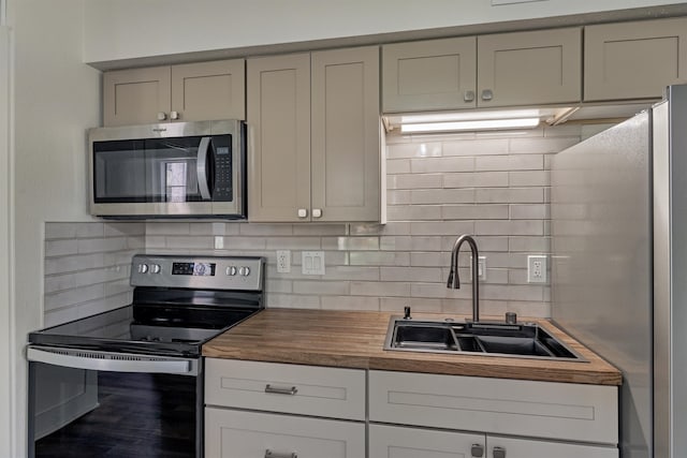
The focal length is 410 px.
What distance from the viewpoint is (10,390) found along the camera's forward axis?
5.09ft

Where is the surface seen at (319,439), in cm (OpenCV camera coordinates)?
(-8, 72, 140)

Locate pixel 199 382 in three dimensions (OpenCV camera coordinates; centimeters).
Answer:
(-52, 56, 148)

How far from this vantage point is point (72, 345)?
1.57 metres

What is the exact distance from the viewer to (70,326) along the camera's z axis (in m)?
1.73

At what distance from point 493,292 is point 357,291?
640 millimetres

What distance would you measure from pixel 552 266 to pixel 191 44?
1.86 m

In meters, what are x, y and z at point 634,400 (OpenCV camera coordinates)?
(0.81, 0.48, 1.13)

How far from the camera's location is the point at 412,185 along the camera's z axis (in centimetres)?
198

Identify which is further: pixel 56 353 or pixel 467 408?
pixel 56 353

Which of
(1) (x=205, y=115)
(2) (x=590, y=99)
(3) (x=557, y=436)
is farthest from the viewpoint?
(1) (x=205, y=115)

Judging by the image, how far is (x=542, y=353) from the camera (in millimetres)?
1598

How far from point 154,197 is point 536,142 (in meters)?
1.76

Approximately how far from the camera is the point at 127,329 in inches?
68.7

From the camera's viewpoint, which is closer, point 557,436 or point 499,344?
point 557,436

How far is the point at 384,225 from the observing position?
2.01 metres

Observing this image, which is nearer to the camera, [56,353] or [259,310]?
[56,353]

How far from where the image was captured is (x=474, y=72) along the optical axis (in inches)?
62.9

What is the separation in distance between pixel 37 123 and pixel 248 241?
3.34ft

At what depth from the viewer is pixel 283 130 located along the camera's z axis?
1780mm

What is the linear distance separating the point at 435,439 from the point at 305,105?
1.37m

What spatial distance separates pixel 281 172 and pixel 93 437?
1.26 m

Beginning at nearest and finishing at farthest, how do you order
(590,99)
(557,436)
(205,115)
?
(557,436) → (590,99) → (205,115)
